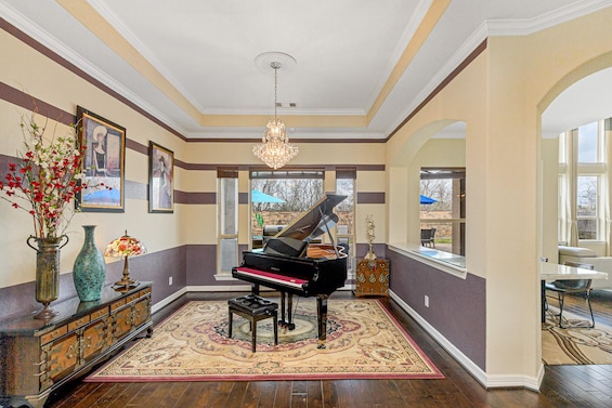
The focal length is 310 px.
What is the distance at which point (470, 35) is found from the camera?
112 inches

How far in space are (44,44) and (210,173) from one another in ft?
11.2

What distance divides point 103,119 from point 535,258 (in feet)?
14.9

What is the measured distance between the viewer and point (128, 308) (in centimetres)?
316

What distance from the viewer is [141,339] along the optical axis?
3.60 m

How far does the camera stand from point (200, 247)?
5.90 meters

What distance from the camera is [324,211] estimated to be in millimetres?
3874

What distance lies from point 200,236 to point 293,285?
3115mm

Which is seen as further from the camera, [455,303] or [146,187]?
[146,187]

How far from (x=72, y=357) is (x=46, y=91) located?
2310 mm

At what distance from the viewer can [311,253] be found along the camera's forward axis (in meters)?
4.12

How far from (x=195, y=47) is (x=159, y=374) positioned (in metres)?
3.36

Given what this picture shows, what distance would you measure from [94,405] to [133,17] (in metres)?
3.37

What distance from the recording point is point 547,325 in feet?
13.8

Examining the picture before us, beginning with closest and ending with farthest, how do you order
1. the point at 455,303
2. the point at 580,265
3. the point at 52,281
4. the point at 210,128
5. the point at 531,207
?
the point at 52,281, the point at 531,207, the point at 455,303, the point at 580,265, the point at 210,128

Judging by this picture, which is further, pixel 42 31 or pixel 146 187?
pixel 146 187

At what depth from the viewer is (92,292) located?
280 cm

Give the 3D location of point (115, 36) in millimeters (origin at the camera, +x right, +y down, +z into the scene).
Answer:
(-1871, -1643, 2943)

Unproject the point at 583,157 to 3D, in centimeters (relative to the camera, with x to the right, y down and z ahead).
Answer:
(660, -112, 777)

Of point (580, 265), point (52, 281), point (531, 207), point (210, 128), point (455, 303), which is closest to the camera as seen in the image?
point (52, 281)

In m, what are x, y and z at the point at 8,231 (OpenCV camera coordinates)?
(-2.34, 0.21, 2.33)

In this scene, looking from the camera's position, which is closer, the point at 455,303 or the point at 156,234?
the point at 455,303

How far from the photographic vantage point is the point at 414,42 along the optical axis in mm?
3120
